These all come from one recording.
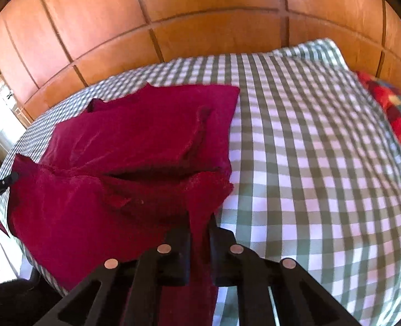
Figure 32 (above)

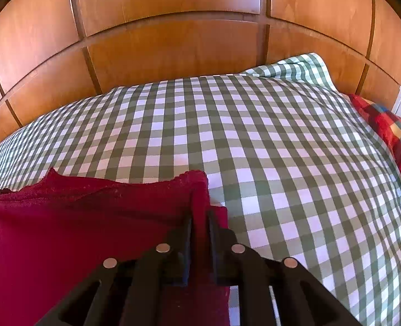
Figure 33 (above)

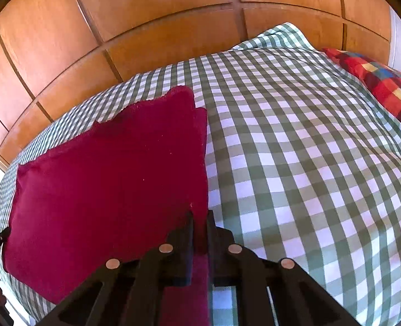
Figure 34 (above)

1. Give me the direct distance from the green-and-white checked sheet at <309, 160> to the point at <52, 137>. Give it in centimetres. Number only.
62.5
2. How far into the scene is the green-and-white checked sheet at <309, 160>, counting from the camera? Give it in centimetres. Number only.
15.3
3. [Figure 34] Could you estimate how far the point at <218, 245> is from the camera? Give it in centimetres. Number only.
8.0
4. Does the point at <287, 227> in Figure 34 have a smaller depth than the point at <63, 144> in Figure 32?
yes
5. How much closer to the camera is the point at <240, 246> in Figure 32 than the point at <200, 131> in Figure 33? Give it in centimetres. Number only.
12.8
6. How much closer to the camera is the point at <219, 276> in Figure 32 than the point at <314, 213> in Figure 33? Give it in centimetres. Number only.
7.0
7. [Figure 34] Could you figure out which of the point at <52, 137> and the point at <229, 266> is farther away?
point at <52, 137>
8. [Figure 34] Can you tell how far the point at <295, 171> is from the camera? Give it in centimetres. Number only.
15.1
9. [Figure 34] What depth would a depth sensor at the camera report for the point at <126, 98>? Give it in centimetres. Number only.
34.3
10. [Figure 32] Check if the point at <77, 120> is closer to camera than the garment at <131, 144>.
no
